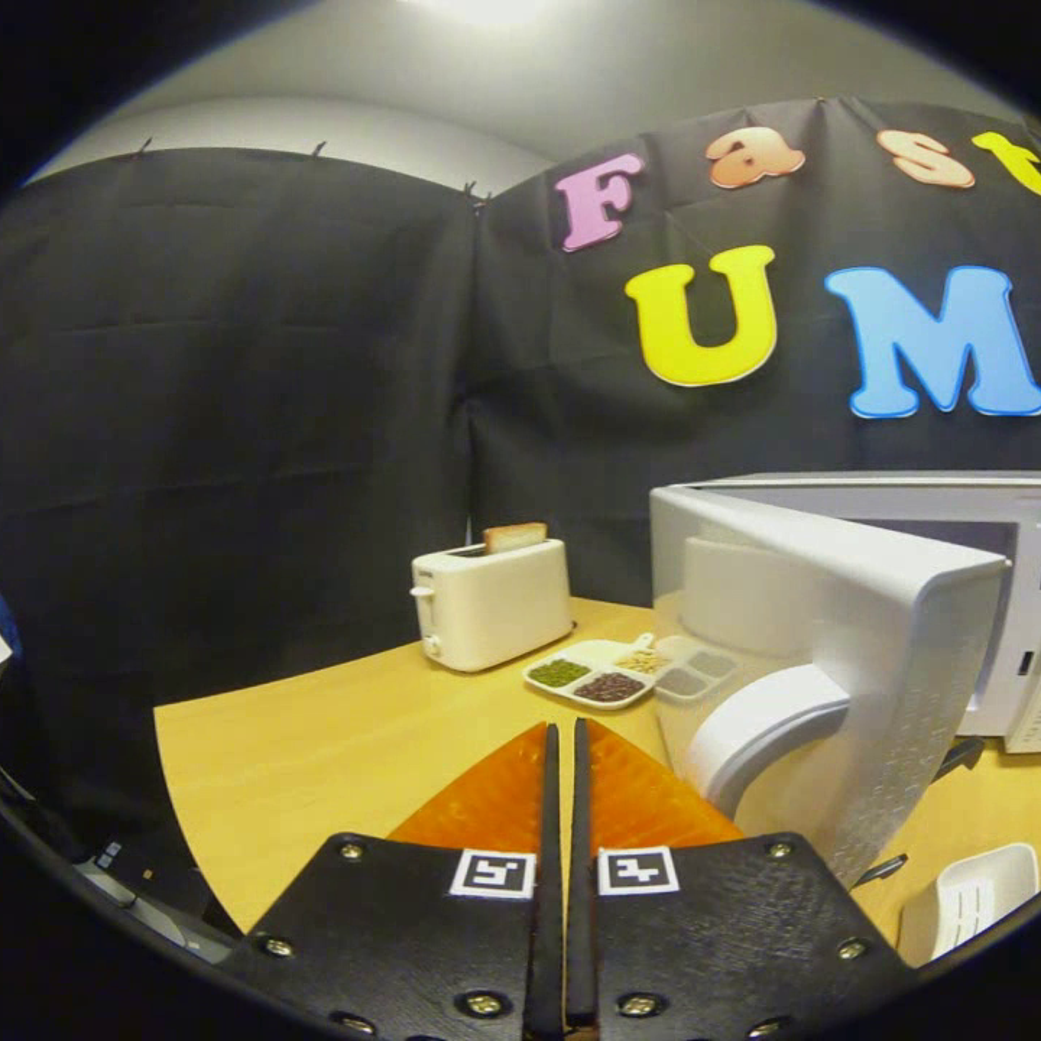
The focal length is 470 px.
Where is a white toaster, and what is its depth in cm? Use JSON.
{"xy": [490, 600], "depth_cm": 58.1}
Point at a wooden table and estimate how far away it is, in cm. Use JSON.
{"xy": [313, 751], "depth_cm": 38.0}
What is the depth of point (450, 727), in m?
0.43
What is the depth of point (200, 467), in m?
0.69
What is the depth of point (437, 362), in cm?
102.7
